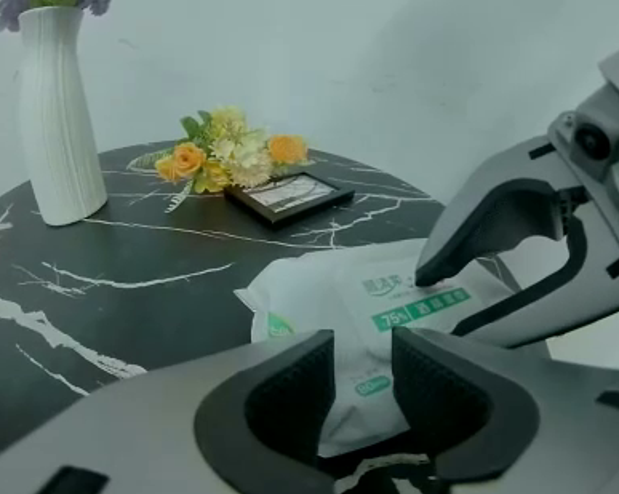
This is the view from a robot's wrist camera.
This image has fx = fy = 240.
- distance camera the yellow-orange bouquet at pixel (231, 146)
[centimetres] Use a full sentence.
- The yellow-orange bouquet at pixel (231, 146) sits 28.2 cm from the camera.
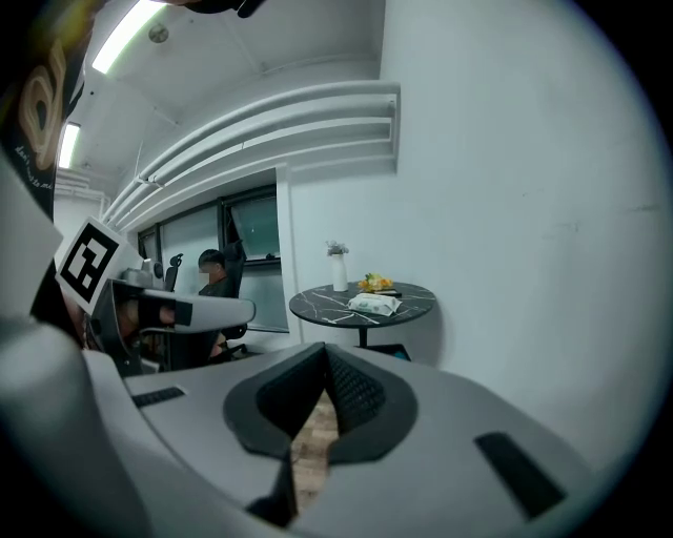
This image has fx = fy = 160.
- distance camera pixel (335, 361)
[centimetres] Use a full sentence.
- Pixel (335, 361) sits 9.3 cm from the camera.
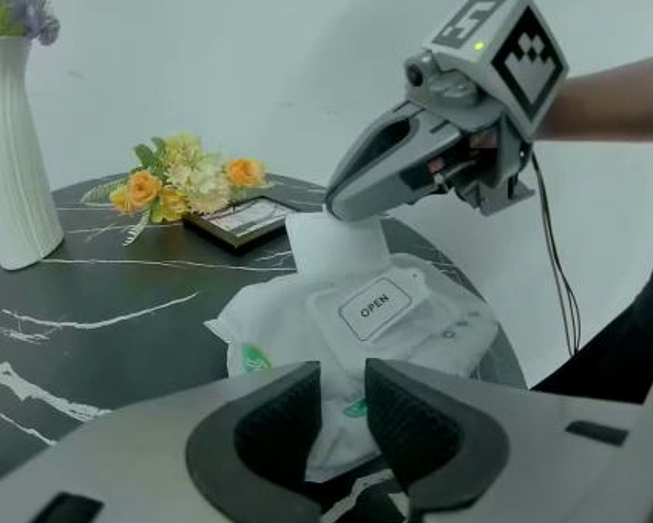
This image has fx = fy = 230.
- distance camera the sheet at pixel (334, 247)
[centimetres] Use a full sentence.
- The sheet at pixel (334, 247) sits 17.1 cm from the camera.
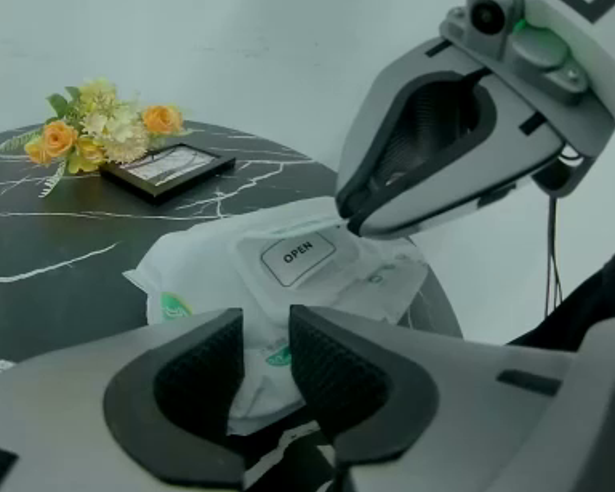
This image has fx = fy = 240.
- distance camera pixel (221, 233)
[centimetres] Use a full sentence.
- Pixel (221, 233) sits 13.7 cm from the camera.
